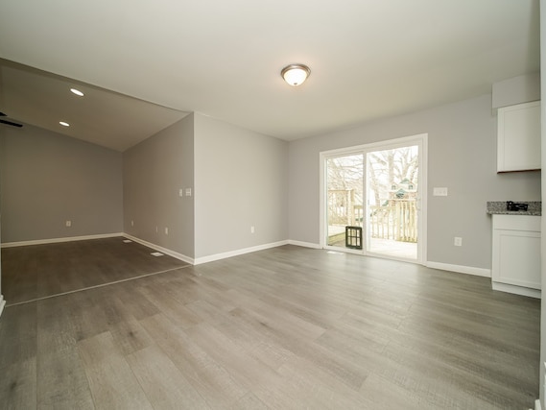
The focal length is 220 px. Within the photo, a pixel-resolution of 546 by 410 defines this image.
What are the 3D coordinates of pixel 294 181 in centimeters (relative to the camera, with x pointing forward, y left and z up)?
(513, -50, 54)

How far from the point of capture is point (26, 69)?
279 cm

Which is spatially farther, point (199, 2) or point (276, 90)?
point (276, 90)

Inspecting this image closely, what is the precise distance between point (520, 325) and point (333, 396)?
1.76 metres

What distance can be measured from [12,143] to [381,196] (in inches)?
330

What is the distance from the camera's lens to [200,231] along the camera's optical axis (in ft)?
11.7

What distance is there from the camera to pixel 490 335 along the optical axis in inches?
63.8

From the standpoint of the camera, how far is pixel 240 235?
4200 millimetres

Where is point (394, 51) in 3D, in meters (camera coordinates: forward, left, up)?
(2.01, -1.13, 1.42)

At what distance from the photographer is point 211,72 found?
7.80 ft

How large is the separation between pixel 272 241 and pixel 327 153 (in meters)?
2.23

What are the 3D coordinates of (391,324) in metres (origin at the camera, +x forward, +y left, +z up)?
(1.79, -0.97, -0.98)

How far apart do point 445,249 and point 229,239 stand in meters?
3.41

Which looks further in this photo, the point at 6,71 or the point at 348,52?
the point at 6,71

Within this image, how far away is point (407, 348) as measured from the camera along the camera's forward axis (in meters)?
1.51

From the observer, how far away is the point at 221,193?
3.87 meters

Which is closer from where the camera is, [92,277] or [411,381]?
[411,381]

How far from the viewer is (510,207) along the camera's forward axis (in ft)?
8.29

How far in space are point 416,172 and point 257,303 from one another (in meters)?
3.39

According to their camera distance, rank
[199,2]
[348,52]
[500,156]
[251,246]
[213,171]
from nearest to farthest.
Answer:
[199,2], [348,52], [500,156], [213,171], [251,246]

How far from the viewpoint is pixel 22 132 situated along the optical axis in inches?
204

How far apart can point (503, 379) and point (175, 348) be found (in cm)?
201

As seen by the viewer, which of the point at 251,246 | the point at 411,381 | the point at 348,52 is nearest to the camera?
the point at 411,381
